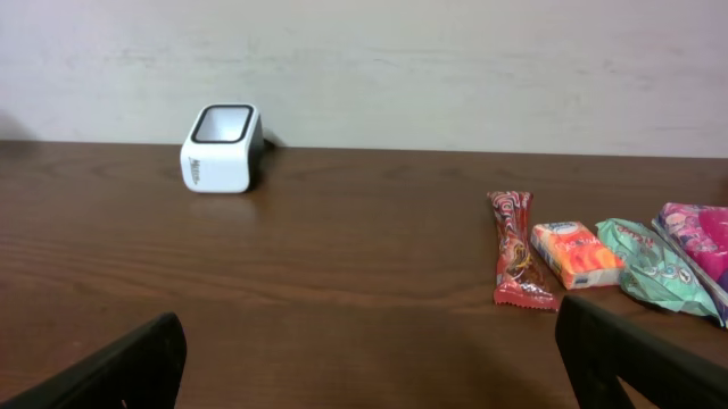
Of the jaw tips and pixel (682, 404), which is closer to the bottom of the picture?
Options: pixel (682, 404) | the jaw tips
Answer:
pixel (682, 404)
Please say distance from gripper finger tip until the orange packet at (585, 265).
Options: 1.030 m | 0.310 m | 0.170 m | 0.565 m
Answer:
0.310 m
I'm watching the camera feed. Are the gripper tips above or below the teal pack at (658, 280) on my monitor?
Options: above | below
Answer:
below
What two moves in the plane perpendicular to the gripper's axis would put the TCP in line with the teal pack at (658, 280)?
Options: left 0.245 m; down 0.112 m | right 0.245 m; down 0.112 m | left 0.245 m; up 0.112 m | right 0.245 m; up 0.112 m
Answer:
right 0.245 m; down 0.112 m
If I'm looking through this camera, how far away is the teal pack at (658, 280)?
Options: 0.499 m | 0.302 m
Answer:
0.302 m
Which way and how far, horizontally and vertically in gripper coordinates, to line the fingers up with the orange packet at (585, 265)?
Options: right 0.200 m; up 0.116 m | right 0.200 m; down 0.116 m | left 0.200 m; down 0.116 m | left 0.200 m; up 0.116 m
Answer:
right 0.200 m; down 0.116 m
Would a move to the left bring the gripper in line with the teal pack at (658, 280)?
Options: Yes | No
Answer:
No
